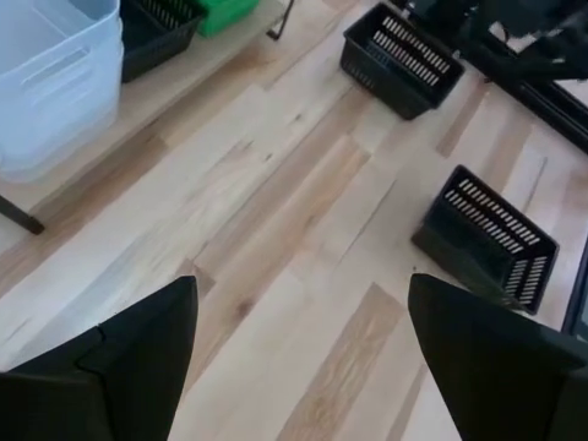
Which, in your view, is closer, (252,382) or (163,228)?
(252,382)

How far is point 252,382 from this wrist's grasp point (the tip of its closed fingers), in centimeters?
28.8

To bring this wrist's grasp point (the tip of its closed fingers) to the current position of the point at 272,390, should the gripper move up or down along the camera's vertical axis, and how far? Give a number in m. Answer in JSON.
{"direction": "down", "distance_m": 0.138}

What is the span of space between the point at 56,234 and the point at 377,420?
1.167 feet

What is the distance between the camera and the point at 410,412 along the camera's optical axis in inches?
15.96

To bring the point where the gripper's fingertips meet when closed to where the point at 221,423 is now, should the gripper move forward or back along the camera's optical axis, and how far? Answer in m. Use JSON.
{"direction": "forward", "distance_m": 0.231}

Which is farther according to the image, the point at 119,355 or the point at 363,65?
the point at 363,65

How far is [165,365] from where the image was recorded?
0.263 ft

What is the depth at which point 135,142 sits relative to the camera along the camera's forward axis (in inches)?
16.45

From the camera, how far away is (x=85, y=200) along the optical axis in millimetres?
375

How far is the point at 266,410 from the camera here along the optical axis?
35.8cm

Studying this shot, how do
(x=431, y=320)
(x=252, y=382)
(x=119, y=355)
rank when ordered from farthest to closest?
1. (x=252, y=382)
2. (x=431, y=320)
3. (x=119, y=355)

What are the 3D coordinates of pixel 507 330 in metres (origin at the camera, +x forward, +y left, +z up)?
(0.074, -0.039, -0.020)

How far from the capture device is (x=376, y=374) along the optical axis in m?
0.41

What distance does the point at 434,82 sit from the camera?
1.959ft

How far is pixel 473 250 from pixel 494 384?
0.49m

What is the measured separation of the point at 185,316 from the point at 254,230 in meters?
0.34

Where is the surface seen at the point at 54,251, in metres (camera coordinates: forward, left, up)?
(0.348, 0.220, -0.029)

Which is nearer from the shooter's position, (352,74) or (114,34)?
(114,34)

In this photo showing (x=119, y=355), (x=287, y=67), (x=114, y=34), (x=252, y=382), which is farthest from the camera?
(x=287, y=67)

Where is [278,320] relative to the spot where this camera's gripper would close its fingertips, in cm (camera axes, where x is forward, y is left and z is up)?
(28.6, 1.8, -8.0)

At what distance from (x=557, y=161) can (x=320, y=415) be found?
1.843ft

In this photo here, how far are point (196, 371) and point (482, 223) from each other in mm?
397

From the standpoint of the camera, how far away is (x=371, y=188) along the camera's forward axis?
0.51 meters

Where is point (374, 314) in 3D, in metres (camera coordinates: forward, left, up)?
(0.436, -0.086, -0.102)

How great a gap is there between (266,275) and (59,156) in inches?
8.78

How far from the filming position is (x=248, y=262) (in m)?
0.41
